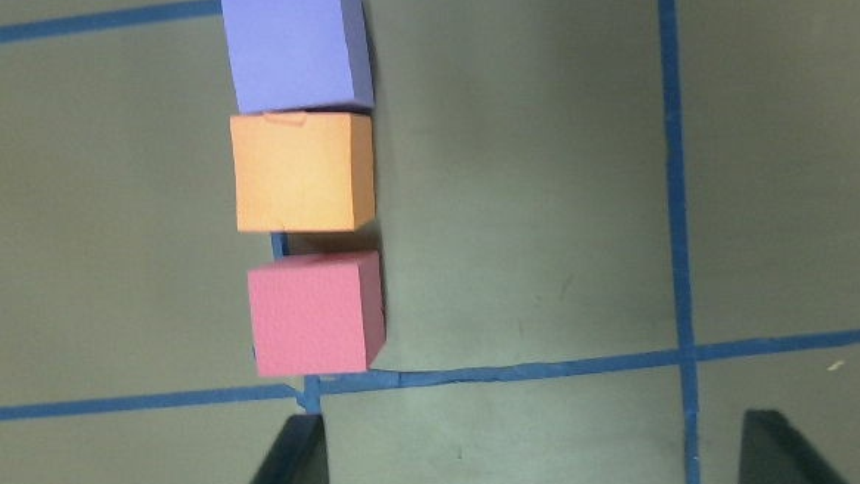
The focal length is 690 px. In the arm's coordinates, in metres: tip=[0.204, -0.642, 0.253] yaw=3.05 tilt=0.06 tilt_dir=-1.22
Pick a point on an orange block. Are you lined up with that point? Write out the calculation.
Orange block: pixel (303, 163)
Where the gripper would land: (524, 254)
Error right in the picture ≈ -0.111 m
Error up in the picture ≈ 0.057 m
Picture right, in the arm's axes = (cos(yaw), sin(yaw)) = (cos(3.05), sin(3.05)) = (-0.996, 0.091)
Picture up, in the arm's axes = (-sin(yaw), cos(yaw)) = (-0.091, -0.996)
Move = error right × picture right + error up × picture up = -0.111 × (-0.996, 0.091) + 0.057 × (-0.091, -0.996) = (0.105, -0.067) m
New position = tip + move = (0.204, -0.642) + (0.105, -0.067) = (0.309, -0.709) m
Length of the move = √(0.105² + (-0.067)²) = 0.125 m
Lined up (within 0.02 m)? 0.125 ≥ 0.02, so no
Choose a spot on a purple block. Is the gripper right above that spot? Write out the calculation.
Purple block: pixel (297, 33)
Where the gripper would land: (524, 254)
Error right in the picture ≈ -0.109 m
Error up in the picture ≈ 0.119 m
Picture right, in the arm's axes = (cos(yaw), sin(yaw)) = (cos(3.05), sin(3.05)) = (-0.996, 0.091)
Picture up, in the arm's axes = (-sin(yaw), cos(yaw)) = (-0.091, -0.996)
Move = error right × picture right + error up × picture up = -0.109 × (-0.996, 0.091) + 0.119 × (-0.091, -0.996) = (0.098, -0.128) m
New position = tip + move = (0.204, -0.642) + (0.098, -0.128) = (0.302, -0.770) m
Length of the move = √(0.098² + (-0.128)²) = 0.161 m
Lined up (within 0.02 m)? 0.161 ≥ 0.02, so no
